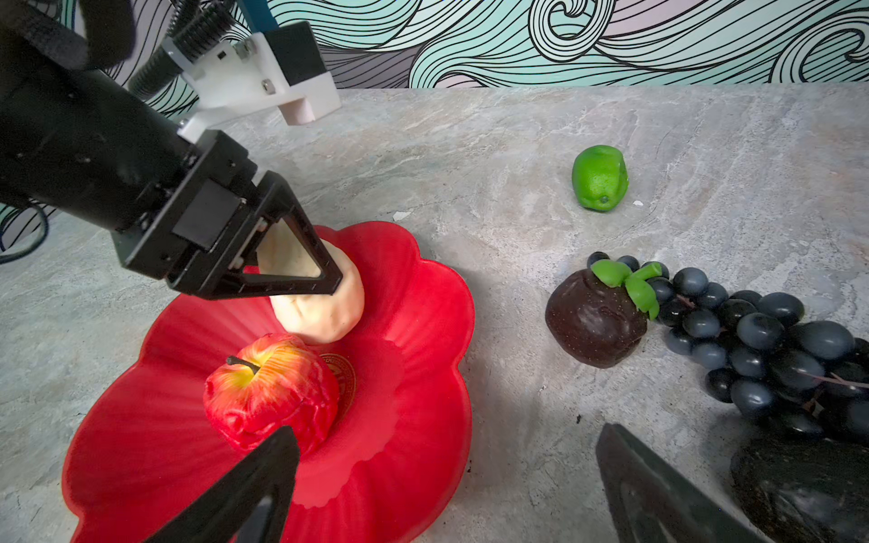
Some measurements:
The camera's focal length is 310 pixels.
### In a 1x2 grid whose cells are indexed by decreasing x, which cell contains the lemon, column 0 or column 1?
Column 0.

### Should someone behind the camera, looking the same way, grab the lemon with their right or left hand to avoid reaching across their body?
Right.

